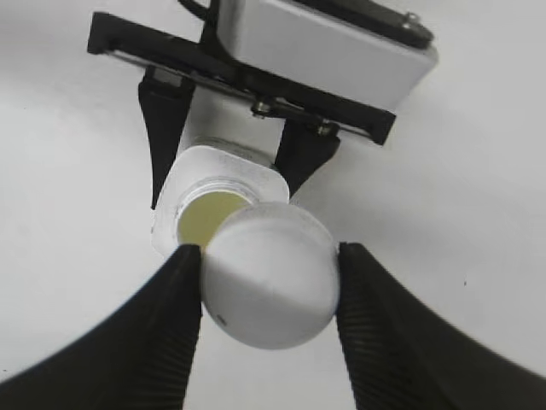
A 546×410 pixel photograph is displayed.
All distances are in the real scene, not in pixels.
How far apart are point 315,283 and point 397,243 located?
0.221 m

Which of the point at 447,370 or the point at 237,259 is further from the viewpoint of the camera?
the point at 237,259

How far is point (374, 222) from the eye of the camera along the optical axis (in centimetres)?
31.4

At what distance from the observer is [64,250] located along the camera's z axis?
28.2cm

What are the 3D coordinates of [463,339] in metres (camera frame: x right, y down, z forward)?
(0.033, 0.026, 0.074)

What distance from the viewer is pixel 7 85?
264 millimetres

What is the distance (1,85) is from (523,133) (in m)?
0.367

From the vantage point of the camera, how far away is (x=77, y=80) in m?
0.271

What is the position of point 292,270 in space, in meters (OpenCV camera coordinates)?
(0.005, 0.022, 0.114)

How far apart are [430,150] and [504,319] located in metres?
0.151

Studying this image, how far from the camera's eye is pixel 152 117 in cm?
19.9

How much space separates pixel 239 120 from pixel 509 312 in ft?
0.861

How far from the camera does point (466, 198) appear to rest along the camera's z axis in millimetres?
323

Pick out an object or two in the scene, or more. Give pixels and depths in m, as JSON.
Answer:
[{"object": "cap", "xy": [269, 287], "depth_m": 0.115}]

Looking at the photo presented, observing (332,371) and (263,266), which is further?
(332,371)

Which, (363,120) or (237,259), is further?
(363,120)

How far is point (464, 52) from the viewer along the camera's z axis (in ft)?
1.017

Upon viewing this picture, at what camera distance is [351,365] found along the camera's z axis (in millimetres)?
107
